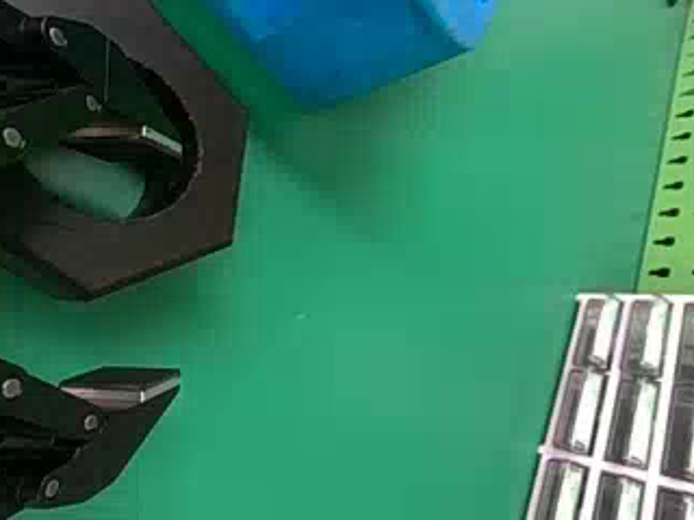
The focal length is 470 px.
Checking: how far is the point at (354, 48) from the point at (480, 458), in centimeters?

about 30.2 centimeters

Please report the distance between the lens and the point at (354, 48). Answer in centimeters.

about 18.9 centimeters

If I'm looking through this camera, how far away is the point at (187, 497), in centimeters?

about 20.3 centimeters

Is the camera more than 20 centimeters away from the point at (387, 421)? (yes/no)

yes

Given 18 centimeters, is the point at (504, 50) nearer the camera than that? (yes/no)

no

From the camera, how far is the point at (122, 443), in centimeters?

about 12.6 centimeters

